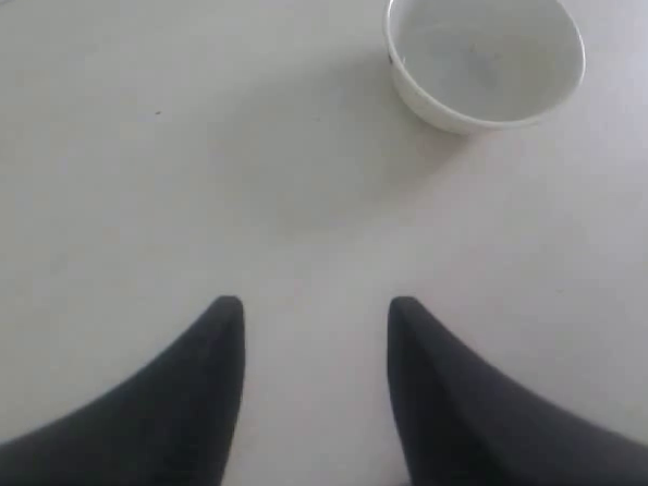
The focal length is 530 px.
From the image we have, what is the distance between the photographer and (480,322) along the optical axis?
0.32m

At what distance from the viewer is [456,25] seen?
379 mm

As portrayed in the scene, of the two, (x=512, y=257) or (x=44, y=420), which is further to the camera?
(x=512, y=257)

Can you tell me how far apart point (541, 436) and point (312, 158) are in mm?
284

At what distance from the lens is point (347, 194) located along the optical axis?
1.102ft

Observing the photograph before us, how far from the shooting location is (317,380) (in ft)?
0.98

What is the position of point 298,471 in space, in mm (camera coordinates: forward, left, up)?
(282, 13, -117)

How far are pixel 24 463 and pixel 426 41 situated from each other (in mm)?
373

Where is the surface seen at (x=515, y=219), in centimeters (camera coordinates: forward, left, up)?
(34.4, -12.3, 1.5)

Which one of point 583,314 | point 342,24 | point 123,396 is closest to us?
point 123,396

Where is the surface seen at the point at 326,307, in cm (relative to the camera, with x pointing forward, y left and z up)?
(31.1, -0.1, -3.7)

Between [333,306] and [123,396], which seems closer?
[123,396]

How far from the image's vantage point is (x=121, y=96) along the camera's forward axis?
0.34 meters

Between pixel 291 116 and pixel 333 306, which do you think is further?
pixel 291 116

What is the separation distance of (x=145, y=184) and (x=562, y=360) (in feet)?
0.88

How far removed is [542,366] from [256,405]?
16.5cm

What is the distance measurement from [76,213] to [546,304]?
0.28 m

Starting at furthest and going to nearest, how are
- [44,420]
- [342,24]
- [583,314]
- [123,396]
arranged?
[342,24] > [583,314] > [44,420] > [123,396]

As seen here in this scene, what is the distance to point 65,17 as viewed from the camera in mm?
353

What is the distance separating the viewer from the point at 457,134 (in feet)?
1.18

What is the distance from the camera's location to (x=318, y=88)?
35.9 cm

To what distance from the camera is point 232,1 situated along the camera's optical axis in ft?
1.23

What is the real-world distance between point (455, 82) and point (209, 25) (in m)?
0.17
